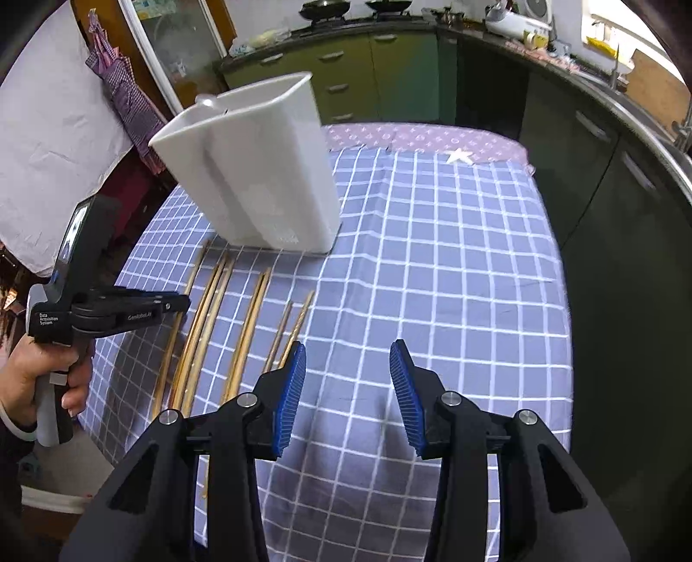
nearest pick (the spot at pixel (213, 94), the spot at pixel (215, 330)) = the spot at pixel (215, 330)
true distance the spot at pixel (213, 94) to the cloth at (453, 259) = 1.583 m
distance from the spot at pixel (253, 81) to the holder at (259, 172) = 1.596 m
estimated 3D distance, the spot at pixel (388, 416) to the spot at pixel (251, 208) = 0.203 m
